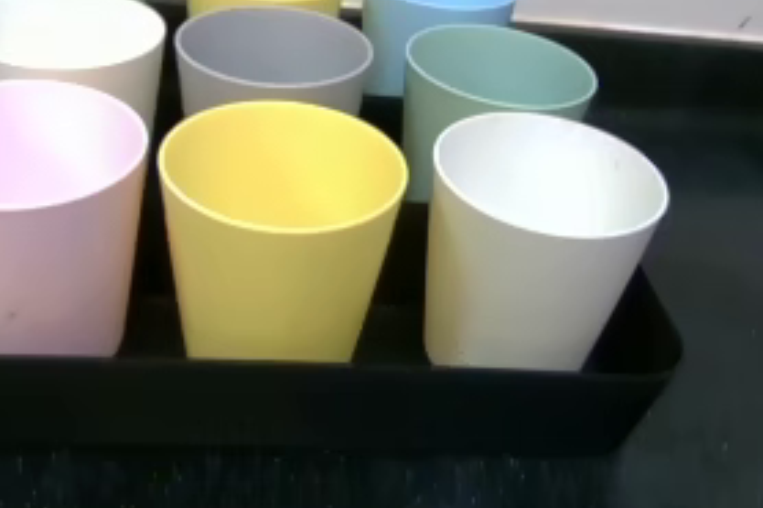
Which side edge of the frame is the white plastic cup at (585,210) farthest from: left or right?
left

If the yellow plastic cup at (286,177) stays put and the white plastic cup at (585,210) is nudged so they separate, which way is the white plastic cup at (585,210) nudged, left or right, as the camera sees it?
right

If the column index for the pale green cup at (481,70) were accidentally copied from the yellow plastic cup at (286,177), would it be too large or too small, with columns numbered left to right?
too small

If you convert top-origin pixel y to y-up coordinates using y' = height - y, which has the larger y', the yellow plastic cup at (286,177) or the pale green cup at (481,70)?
the pale green cup

